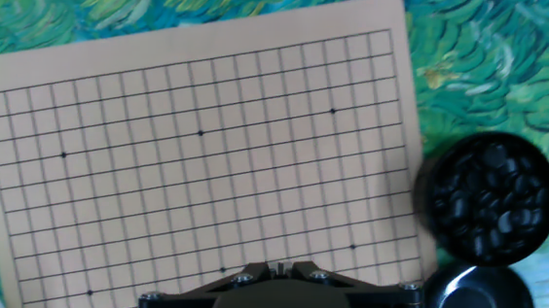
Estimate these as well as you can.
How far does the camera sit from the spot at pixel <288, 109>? 447 millimeters
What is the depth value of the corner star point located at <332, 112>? 448 millimeters
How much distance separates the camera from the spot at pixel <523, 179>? 417 millimeters
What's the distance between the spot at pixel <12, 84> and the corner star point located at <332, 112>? 317 millimeters
